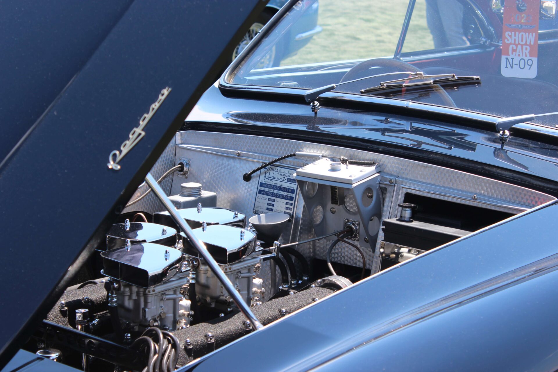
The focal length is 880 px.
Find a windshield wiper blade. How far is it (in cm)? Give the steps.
Position in the image: (422, 83)
Edges: (360, 90), (480, 77)
Size in the image = √((480 − 360)² + (90 − 77)²) = 121 px
Physical size ≈ 25.8 cm
Depth = focal length × physical size ÷ size in the image = 880 × 25.8 ÷ 121 = 187.6 cm
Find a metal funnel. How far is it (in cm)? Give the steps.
Position in the image: (269, 226)
Edges: (255, 231), (290, 217)
Size in the image = √((290 − 255)² + (231 − 217)²) = 38 px
Physical size ≈ 7.8 cm
Depth = focal length × physical size ÷ size in the image = 880 × 7.8 ÷ 38 = 180.6 cm
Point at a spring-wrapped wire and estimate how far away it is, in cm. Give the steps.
Position in the image: (274, 160)
Edges: (242, 178), (295, 152)
Size in the image = √((295 − 242)² + (178 − 152)²) = 59 px
Physical size ≈ 13.1 cm
Depth = focal length × physical size ÷ size in the image = 880 × 13.1 ÷ 59 = 195.4 cm
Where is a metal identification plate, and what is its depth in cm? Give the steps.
Position in the image: (275, 191)
Edges: (271, 212), (281, 166)
Size in the image = √((281 − 271)² + (212 − 166)²) = 47 px
Physical size ≈ 10.3 cm
Depth = focal length × physical size ÷ size in the image = 880 × 10.3 ÷ 47 = 192.9 cm
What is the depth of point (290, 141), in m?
1.89
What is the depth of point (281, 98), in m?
2.08
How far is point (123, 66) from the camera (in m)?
1.25
